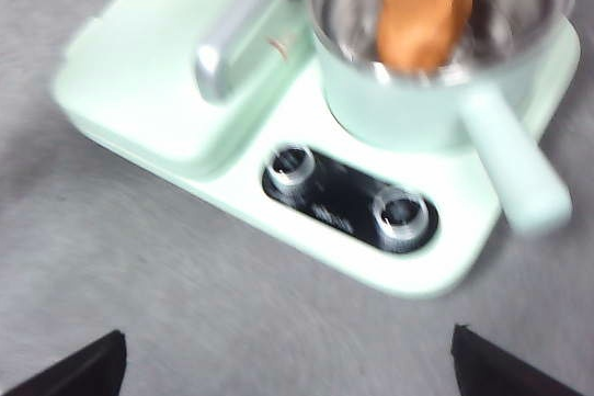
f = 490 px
> Robot, is the potato at (424,11) under 40 centimetres from your finger tips?
yes
